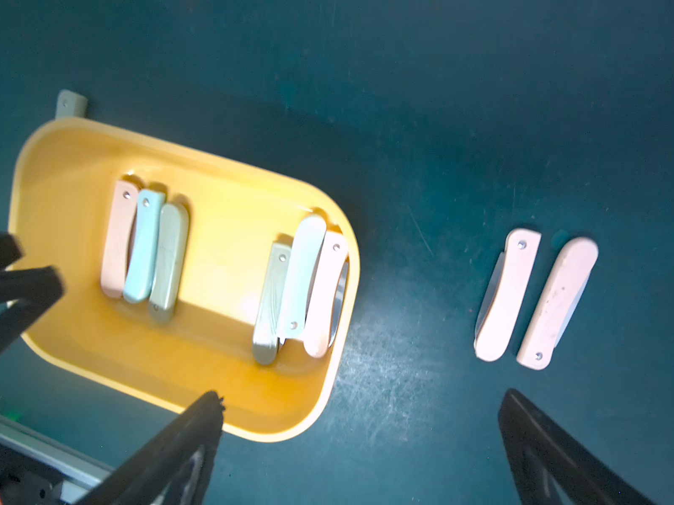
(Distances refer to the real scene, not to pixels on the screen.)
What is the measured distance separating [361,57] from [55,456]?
46.9 cm

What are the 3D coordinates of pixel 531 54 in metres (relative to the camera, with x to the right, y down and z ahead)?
(0.142, -0.135, 0.200)

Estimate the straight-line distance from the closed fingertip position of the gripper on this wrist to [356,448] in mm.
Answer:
197

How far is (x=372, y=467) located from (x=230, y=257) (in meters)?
0.216

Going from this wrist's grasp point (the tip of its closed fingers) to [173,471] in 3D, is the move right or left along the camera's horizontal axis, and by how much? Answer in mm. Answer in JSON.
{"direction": "left", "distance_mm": 46}

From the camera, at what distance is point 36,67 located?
0.888ft

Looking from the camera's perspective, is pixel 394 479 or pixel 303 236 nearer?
pixel 303 236

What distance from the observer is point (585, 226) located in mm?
205

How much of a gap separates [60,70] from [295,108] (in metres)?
0.224

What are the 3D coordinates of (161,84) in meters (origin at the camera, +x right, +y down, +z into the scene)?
(-0.153, -0.136, 0.251)

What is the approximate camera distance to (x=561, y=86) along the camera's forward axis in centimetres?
19.8

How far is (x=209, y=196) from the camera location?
252mm

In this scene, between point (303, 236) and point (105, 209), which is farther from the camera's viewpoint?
point (105, 209)

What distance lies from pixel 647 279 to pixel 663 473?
0.146 m

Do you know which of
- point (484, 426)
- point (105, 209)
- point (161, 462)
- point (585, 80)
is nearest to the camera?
point (161, 462)

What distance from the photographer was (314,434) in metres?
0.261

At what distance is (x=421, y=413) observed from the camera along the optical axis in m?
0.241

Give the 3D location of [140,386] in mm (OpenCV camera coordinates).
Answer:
(-137, 88, 206)

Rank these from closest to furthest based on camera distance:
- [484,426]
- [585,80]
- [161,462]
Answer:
[161,462] < [585,80] < [484,426]

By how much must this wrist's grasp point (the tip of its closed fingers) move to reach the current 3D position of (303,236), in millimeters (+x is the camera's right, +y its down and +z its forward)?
(-32, -62, 136)

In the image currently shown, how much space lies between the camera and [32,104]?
27.5 cm

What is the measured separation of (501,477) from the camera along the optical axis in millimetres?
235

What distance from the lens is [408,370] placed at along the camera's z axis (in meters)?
0.239

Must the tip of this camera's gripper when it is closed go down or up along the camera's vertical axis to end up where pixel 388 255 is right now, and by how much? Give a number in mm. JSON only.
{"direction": "up", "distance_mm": 47}

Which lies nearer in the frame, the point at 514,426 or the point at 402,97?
the point at 514,426

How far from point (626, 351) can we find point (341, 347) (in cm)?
22.2

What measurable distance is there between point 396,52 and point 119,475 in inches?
10.23
